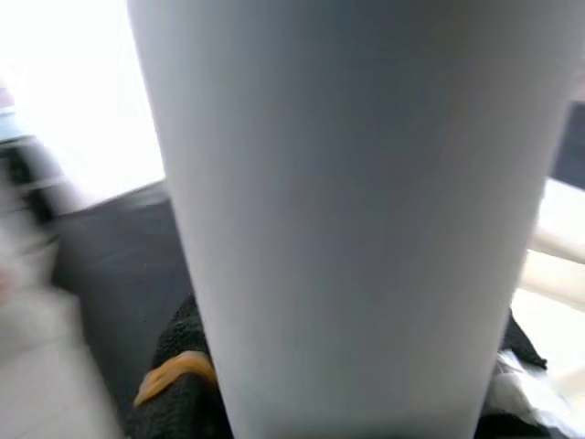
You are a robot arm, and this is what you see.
What is the distance between the camera and the point at column 292, row 213 (mm)? No need to be exact. 45 mm
What is the distance between the camera and the point at column 475, row 128 (mm)? No need to be exact. 41 mm
What is the distance between the camera and the blurred white leg @ column 356, row 209 (mm)? No need to be exact. 43 mm
What is the distance between the camera and the point at column 341, row 373 (mm)? No need to be exact. 56 mm
What is the distance between the camera and the point at column 556, row 91 (mm)? No need to be exact. 42 mm
What is the distance between the camera and the point at column 532, row 129 (mm)? No need to be exact. 43 mm
please estimate depth for the point at column 480, row 51
Report lengths in mm. No need to be exact. 38 mm
